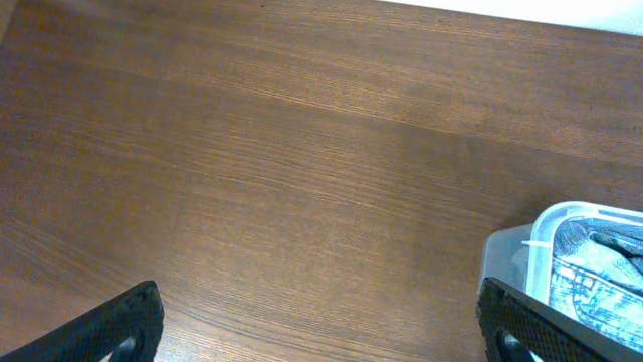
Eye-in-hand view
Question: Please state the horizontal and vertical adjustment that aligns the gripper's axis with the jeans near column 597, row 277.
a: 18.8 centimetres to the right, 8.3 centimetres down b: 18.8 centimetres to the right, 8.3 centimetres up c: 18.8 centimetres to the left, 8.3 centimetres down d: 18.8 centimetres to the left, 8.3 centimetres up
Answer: a

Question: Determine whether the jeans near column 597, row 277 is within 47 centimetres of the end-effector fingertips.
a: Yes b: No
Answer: a

